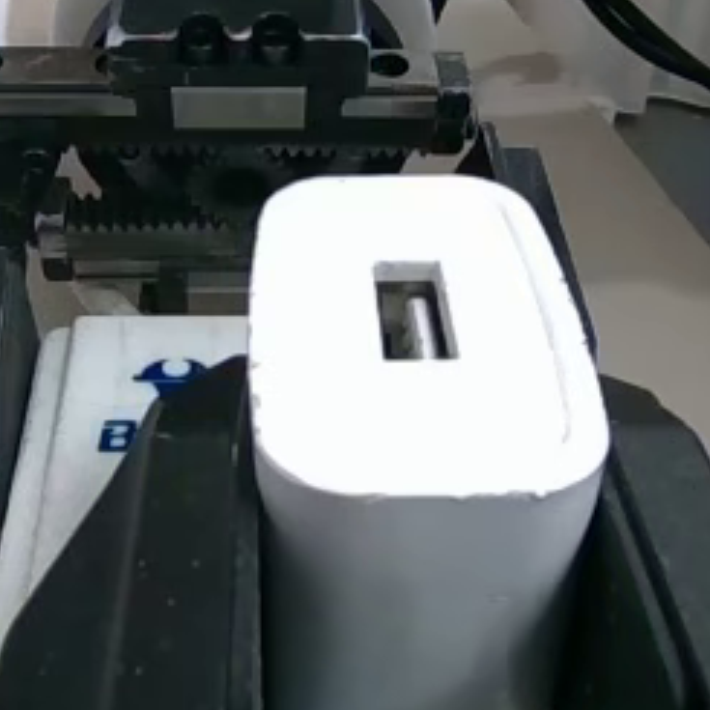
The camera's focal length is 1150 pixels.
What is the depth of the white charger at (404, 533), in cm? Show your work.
Actual span ≈ 2.0 cm
Edge pixels: (265, 539), (586, 526)
Apparent span = √((586 - 265)² + (539 - 526)²) = 321 px
Distance = focal length · actual span / apparent span = 1150 · 2.0 / 321 = 7.2 cm
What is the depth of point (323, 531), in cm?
7.0
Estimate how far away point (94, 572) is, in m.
0.069
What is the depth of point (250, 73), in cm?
15.3
